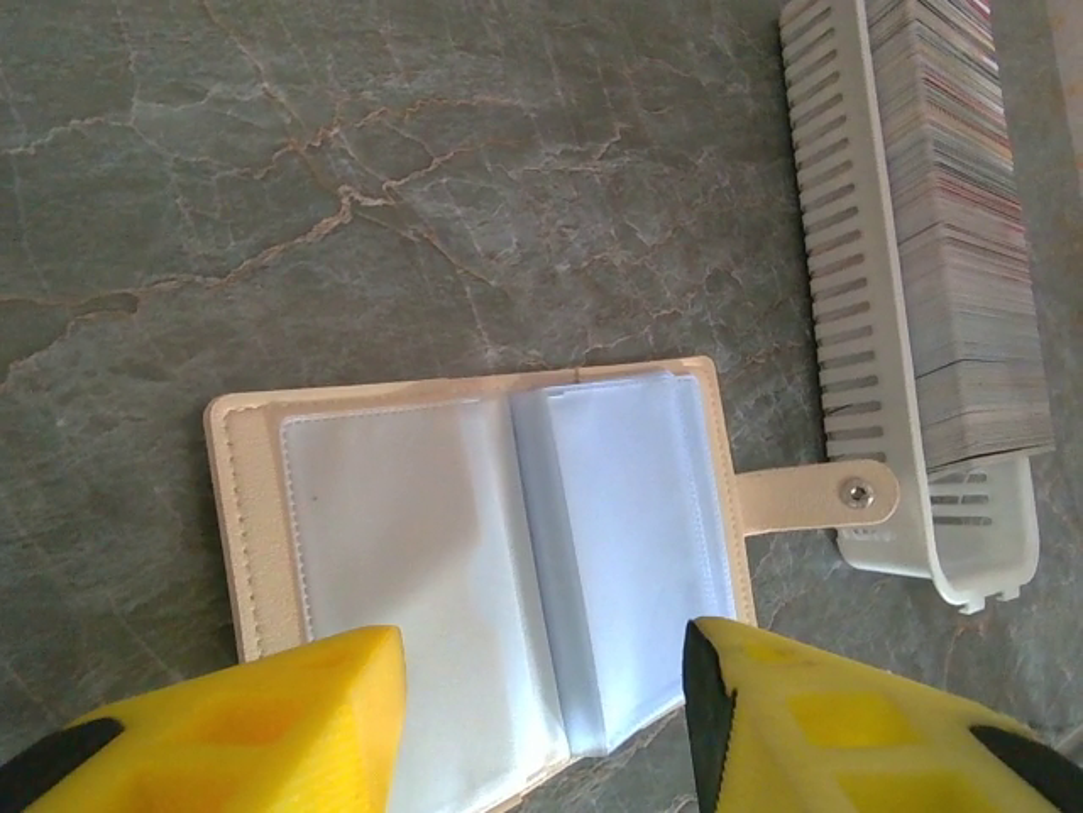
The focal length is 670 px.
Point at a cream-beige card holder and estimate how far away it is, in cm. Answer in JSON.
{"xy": [538, 524], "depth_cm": 17.4}
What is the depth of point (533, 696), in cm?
16.6
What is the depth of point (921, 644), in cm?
29.6
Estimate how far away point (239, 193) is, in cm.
14.6
